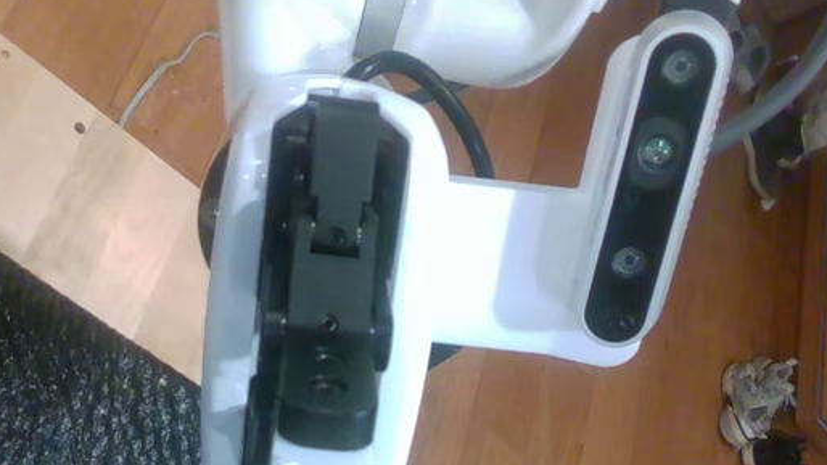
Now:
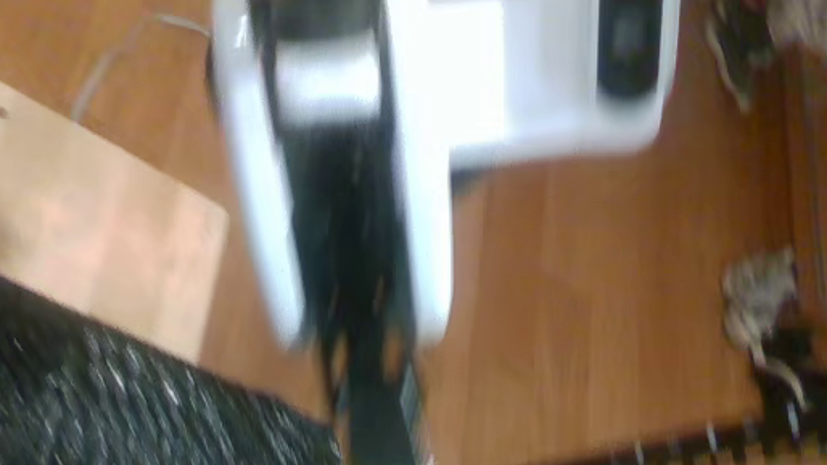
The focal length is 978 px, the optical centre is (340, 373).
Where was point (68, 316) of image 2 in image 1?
[109, 336]
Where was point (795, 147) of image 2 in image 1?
[813, 260]
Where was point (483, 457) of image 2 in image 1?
out of view
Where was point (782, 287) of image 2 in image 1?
[781, 394]
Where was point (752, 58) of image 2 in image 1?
[781, 161]
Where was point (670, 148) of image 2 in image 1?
[692, 242]
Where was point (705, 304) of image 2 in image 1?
[704, 401]
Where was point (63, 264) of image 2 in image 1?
[107, 281]
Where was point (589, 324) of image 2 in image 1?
[589, 403]
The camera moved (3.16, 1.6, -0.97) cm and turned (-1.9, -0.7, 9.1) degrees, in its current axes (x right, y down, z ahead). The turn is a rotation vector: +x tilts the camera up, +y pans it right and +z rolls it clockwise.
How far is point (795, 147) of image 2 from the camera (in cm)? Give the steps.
In image 1: (813, 260)
Lens distortion: small
Without the rotation = (813, 260) rotated by (1.9, 0.7, -9.1) degrees = (804, 151)
Disparity in x = 804 − 795 = 9 px, too small to triangulate
Depth by eye ≈ 371.4 cm
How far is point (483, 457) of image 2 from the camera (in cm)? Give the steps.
In image 1: out of view, so can't triangulate
Depth by eye ≈ 221.4 cm
